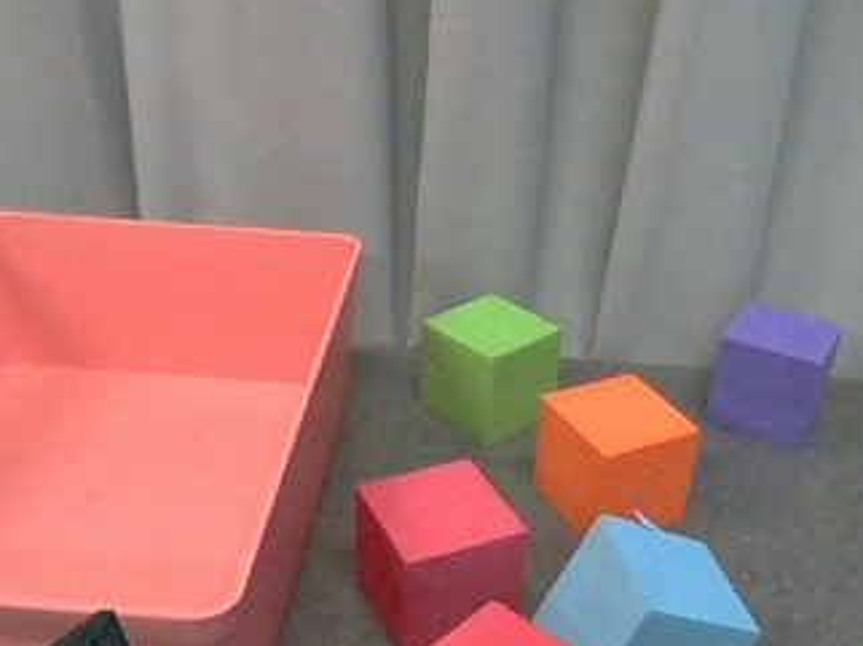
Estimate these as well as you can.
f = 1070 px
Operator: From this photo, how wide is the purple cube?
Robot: Best guess: 6.5 centimetres.
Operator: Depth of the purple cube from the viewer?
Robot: 62.6 centimetres or so.
